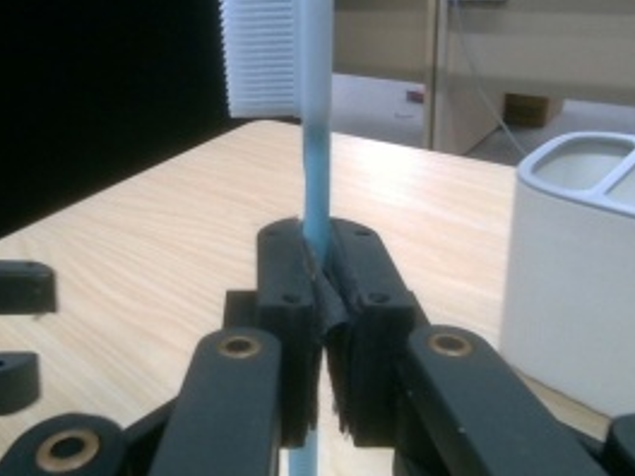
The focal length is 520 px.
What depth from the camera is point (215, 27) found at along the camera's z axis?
1.431 meters

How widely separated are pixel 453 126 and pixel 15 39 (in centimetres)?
134.3

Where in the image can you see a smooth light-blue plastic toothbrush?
(309, 119)

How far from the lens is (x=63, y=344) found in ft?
1.077

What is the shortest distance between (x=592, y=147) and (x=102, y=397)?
29.4 cm

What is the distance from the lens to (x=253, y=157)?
0.563m

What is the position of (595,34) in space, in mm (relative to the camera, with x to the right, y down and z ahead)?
(708, -523, 1402)

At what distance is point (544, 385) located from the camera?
28.3 cm

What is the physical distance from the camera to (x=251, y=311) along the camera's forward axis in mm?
84

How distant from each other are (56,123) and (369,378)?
47.01 inches

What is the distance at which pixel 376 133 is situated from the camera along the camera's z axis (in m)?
2.226

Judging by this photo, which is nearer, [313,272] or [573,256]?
[313,272]

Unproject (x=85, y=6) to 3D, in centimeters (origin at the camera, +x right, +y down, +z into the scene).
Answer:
(-50.6, -50.7, 107.9)

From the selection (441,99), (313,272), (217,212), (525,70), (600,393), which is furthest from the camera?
(441,99)

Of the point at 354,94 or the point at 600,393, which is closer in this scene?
the point at 600,393

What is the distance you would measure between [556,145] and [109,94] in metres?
1.147

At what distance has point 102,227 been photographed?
17.97 inches

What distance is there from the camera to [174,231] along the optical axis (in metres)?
0.440
